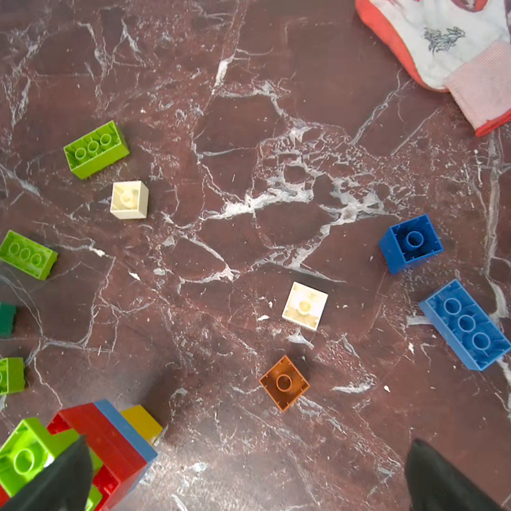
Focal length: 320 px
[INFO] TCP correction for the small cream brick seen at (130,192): Left: 12.6 centimeters; up: 1.2 centimeters
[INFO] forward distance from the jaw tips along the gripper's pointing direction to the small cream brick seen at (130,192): 27.4 centimeters
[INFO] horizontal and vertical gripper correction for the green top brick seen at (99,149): Left: 16.8 centimeters; up: 4.8 centimeters
